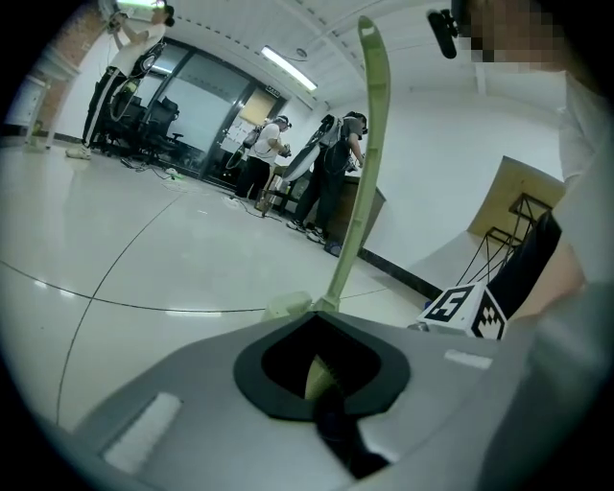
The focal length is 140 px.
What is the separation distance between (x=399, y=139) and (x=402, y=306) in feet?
6.596

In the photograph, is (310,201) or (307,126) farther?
(307,126)

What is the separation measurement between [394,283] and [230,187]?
3405 millimetres

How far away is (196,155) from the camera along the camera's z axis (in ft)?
7.163

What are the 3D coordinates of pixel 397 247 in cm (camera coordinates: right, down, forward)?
(88.8, 4.8, 135.9)

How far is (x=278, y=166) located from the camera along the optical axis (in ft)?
9.128

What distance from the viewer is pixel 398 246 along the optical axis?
1.354m

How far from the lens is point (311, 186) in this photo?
4.778ft

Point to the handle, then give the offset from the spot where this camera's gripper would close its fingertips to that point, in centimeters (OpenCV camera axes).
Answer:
[370,144], offset (4.8, -14.6, 0.5)

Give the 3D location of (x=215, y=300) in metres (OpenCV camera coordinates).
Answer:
(-0.167, 0.101, 0.217)

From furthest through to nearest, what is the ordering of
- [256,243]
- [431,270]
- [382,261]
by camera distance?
1. [382,261]
2. [431,270]
3. [256,243]

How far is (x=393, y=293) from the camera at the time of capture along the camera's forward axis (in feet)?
2.404

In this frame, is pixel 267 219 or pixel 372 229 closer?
pixel 267 219

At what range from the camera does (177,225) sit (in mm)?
375

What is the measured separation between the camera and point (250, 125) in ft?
8.203

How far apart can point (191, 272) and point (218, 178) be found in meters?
3.284

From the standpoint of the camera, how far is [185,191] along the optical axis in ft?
2.894

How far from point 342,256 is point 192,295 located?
0.819 ft
